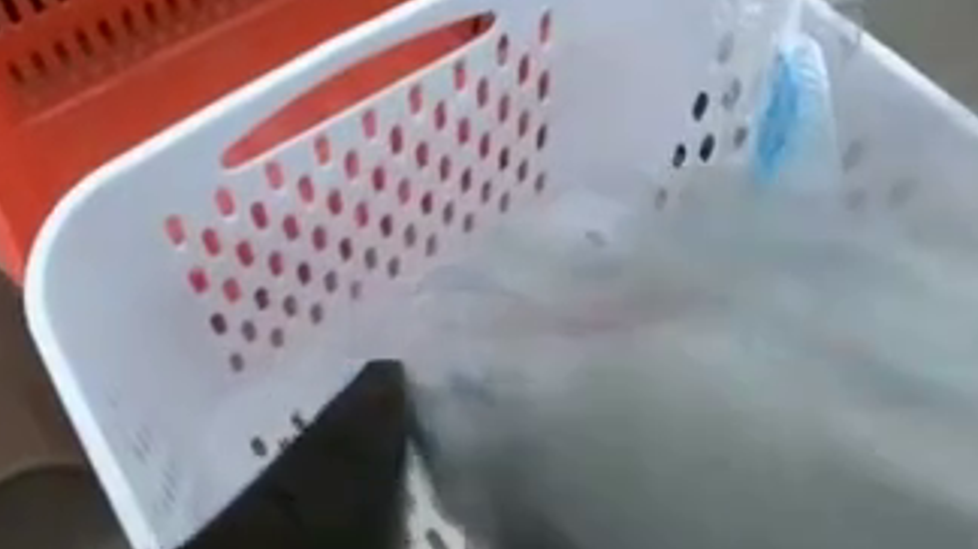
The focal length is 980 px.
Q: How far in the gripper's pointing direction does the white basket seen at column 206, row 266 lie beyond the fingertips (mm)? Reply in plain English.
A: Something like 83 mm.
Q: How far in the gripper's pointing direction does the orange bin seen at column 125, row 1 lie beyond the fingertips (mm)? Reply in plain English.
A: Something like 185 mm.
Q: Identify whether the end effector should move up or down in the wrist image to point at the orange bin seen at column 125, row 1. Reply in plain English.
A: The answer is up.
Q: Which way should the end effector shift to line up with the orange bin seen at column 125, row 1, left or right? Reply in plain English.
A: Left, no doubt.
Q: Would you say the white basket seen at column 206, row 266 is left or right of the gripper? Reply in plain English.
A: For the white basket seen at column 206, row 266, it's left.
